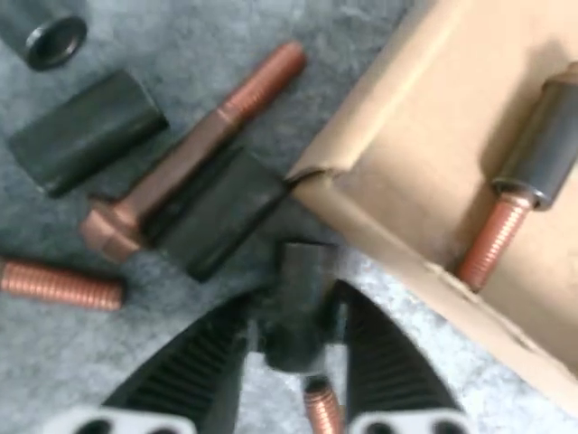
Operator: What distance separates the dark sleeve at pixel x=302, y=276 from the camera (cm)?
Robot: 10.4
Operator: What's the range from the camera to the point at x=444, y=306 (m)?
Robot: 0.112
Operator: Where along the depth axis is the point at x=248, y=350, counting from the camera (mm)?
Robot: 105
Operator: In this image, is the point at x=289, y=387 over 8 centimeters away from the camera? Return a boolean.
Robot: true
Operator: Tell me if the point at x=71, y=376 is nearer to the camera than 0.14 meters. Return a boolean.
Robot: true
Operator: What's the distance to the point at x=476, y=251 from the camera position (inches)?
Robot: 4.8
